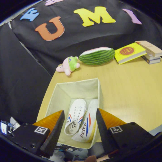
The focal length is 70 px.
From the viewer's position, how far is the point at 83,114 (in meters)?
0.316

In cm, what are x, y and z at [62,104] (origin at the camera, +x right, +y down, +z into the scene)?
(-9.2, 13.6, 34.0)

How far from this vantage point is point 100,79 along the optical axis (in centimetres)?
46.9

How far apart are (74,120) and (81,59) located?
51.6 cm

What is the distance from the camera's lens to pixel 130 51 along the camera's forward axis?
1.336 ft

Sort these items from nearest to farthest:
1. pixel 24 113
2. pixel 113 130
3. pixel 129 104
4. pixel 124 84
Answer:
pixel 113 130 < pixel 129 104 < pixel 124 84 < pixel 24 113

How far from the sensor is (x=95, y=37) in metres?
0.569

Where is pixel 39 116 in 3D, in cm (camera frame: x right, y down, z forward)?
(-33.5, 33.0, 45.2)

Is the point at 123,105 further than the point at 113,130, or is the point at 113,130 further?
the point at 123,105

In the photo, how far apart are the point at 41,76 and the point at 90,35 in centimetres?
86.6

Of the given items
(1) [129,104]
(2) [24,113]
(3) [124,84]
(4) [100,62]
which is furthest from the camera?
(2) [24,113]

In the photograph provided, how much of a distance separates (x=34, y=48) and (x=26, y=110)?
91.5 cm

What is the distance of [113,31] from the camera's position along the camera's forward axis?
0.479 m

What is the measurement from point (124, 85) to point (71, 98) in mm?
326

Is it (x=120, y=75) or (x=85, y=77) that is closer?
(x=120, y=75)

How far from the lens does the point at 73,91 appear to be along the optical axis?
348 millimetres

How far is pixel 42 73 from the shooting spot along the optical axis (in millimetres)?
925

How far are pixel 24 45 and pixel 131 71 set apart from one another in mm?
1172

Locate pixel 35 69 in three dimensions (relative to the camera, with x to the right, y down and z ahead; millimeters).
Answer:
(-613, -181, 823)

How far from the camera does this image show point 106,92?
0.389 m

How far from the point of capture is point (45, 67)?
3.147 ft

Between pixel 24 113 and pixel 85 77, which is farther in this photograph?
pixel 24 113

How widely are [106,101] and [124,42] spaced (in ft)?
2.310
